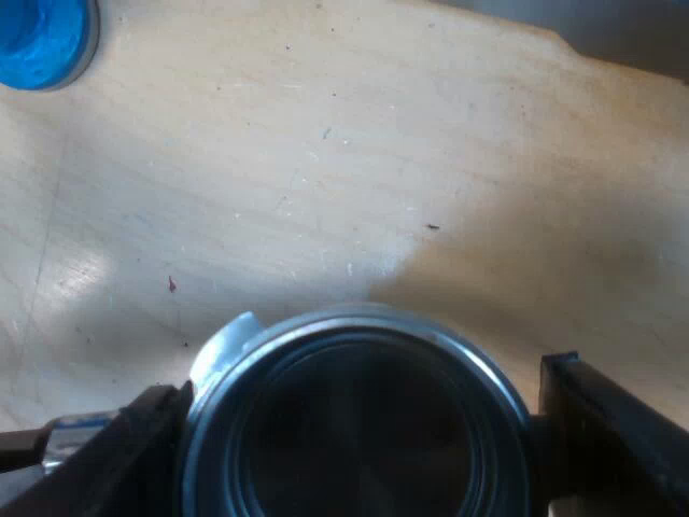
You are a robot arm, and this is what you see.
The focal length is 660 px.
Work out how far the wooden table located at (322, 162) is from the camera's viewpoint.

That's 24.0 cm.

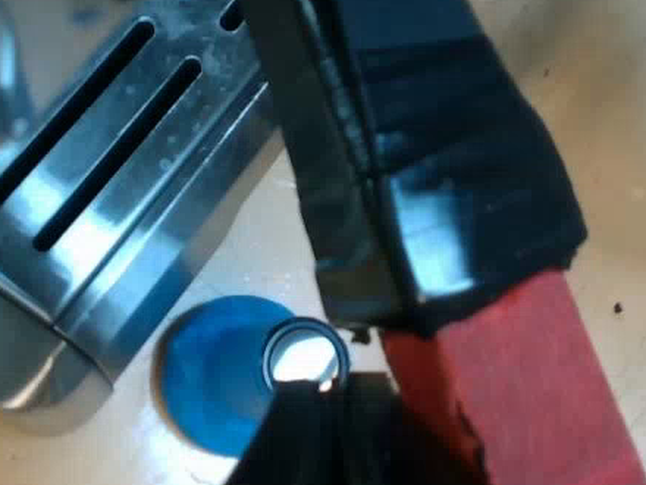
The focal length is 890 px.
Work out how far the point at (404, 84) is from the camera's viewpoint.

That's 9.5 cm.

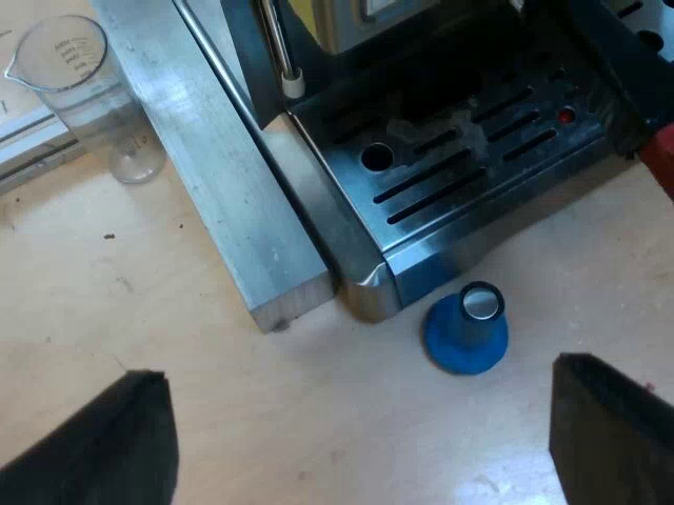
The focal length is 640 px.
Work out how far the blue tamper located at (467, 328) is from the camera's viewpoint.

That's 33.9 cm.

